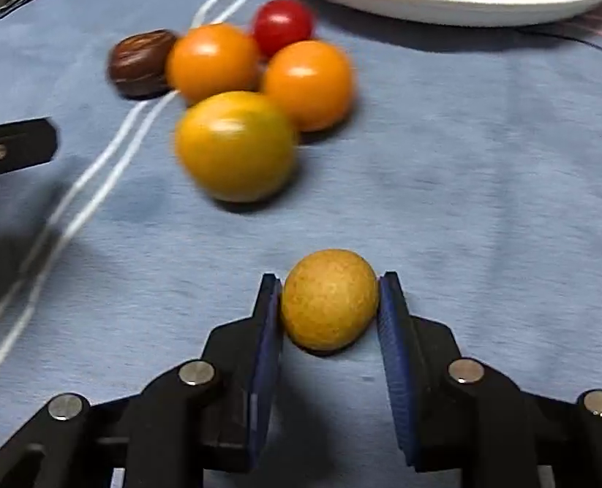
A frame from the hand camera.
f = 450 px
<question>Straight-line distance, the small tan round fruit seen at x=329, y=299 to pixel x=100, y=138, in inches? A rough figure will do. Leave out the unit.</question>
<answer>6</answer>
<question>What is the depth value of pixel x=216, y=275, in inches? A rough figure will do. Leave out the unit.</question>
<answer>6</answer>
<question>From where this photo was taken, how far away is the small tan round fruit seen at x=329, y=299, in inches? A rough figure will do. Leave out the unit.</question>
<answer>4</answer>
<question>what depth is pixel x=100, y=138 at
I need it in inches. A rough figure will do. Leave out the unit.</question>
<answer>7</answer>
